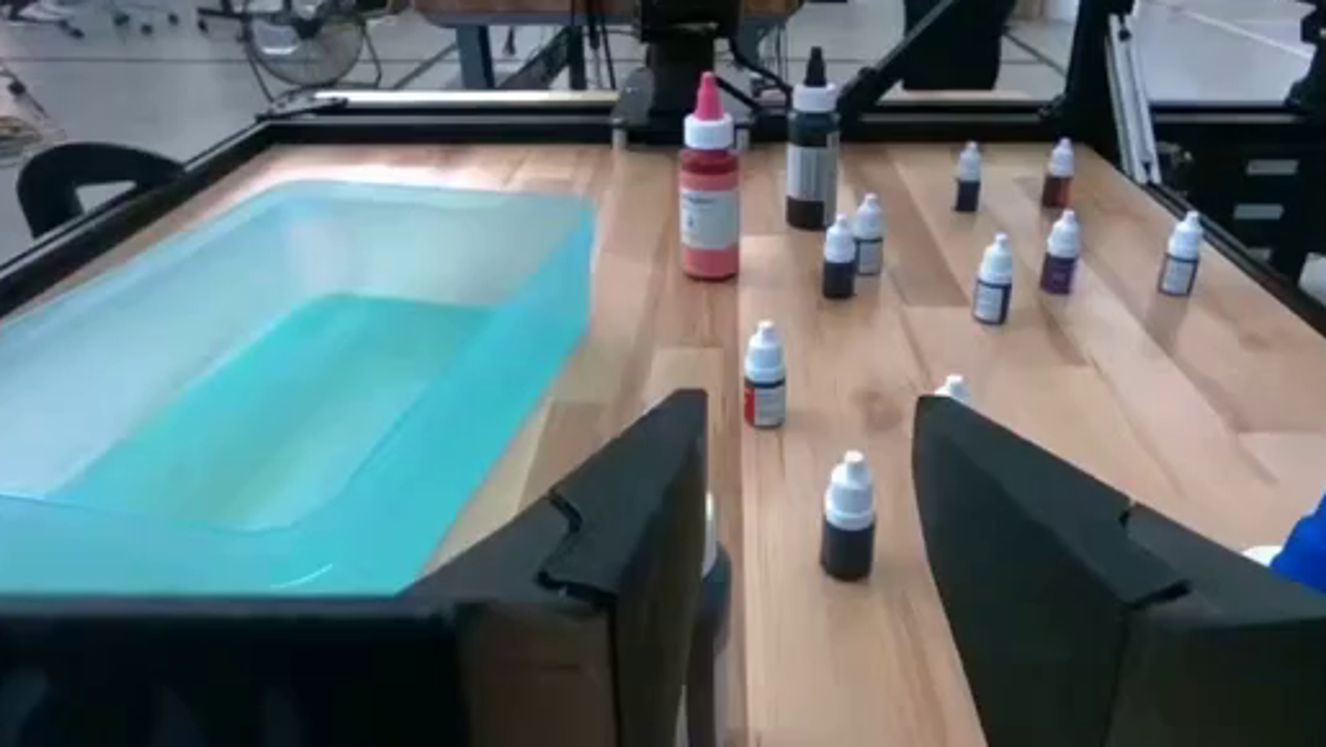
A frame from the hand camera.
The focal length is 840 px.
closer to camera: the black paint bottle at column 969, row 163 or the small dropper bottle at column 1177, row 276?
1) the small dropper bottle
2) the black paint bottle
1

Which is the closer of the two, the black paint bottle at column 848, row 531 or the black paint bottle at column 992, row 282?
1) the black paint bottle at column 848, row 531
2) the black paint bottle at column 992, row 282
1

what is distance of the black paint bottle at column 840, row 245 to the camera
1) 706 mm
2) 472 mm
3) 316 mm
2

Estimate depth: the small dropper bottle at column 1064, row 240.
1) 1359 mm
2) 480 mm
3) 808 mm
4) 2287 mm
2

